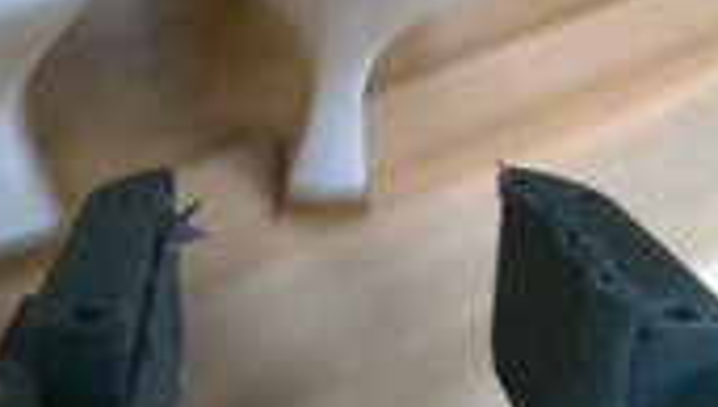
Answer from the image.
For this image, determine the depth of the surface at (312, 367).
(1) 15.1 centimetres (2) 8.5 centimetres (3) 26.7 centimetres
(1) 15.1 centimetres
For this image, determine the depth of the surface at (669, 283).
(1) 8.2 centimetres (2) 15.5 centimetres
(1) 8.2 centimetres
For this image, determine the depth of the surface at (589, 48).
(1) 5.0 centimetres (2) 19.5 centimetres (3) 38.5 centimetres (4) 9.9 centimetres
(2) 19.5 centimetres
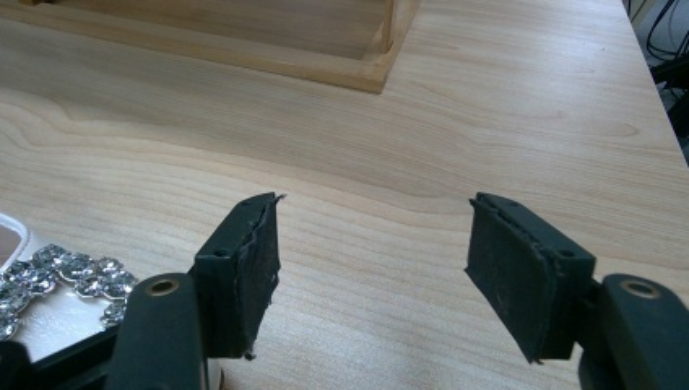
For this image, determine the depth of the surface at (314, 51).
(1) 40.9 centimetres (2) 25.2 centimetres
(2) 25.2 centimetres
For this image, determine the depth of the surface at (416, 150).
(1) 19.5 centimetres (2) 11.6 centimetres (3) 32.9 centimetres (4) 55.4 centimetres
(1) 19.5 centimetres
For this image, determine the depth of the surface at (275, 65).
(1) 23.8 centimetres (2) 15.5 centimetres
(1) 23.8 centimetres
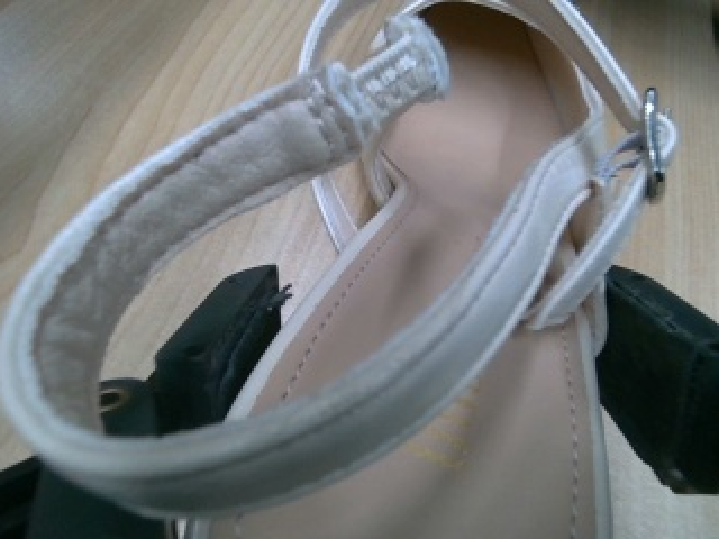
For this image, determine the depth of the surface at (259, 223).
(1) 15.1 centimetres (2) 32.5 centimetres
(1) 15.1 centimetres
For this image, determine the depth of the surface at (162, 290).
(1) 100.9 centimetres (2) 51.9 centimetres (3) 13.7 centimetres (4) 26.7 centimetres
(3) 13.7 centimetres
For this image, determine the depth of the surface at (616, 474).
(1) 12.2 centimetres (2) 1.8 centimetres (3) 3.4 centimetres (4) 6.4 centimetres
(1) 12.2 centimetres
